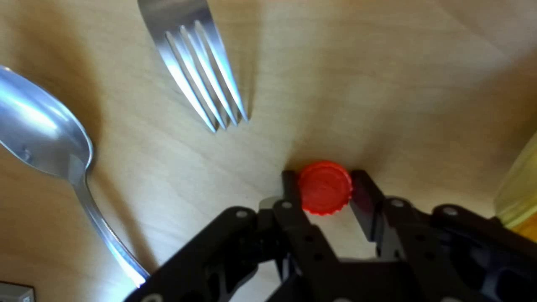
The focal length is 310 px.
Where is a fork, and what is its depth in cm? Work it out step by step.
Pixel: (179, 22)
Opposite edges: (168, 70), (224, 48)
Span in pixels = √((224 − 168)² + (70 − 48)²) = 60 px
Actual span ≈ 2.7 cm
Depth = focal length × actual span ÷ span in pixels = 310 × 2.7 ÷ 60 = 13.9 cm
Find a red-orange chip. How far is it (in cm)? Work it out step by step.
Pixel: (325, 183)
Opposite edges: (321, 161), (330, 214)
Span in pixels = √((330 − 321)² + (214 − 161)²) = 54 px
Actual span ≈ 3.0 cm
Depth = focal length × actual span ÷ span in pixels = 310 × 3.0 ÷ 54 = 17.2 cm
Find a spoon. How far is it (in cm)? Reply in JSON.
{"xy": [43, 135], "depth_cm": 15.6}
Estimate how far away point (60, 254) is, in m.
0.20
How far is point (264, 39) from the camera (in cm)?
14.8
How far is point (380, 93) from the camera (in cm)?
15.5
